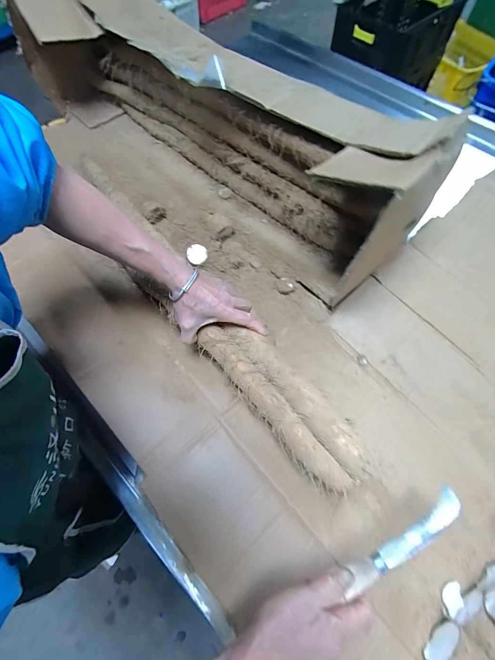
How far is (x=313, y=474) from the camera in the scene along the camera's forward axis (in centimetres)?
40.2

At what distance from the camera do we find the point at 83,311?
52.5cm

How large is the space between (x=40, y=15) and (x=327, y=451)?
93.1cm

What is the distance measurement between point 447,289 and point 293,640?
0.542m

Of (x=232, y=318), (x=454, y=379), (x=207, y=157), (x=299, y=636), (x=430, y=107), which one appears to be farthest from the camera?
(x=430, y=107)

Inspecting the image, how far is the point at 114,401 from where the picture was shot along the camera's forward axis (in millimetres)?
463

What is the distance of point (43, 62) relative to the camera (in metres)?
0.664

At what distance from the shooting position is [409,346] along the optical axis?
20.51 inches

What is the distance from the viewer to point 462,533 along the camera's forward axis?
0.424m

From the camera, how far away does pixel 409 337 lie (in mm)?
525

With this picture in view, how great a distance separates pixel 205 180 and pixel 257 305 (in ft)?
1.130

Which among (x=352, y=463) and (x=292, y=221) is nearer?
(x=352, y=463)

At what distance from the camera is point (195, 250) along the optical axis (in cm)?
60.4

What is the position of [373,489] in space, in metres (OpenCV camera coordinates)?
(0.178, 0.224, 0.450)

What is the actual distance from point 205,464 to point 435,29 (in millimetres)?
2314

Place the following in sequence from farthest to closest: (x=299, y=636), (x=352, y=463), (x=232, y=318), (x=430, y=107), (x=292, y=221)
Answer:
(x=430, y=107) → (x=292, y=221) → (x=232, y=318) → (x=352, y=463) → (x=299, y=636)

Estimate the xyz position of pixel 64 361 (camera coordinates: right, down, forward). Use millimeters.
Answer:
(-273, 45, 471)

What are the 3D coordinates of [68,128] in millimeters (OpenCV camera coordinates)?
(-449, -509, 757)

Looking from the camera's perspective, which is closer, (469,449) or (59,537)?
(59,537)

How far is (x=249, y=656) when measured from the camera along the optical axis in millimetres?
263

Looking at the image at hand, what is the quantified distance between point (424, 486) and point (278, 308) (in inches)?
13.55

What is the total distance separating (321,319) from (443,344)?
0.203m

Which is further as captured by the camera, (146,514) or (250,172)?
(250,172)
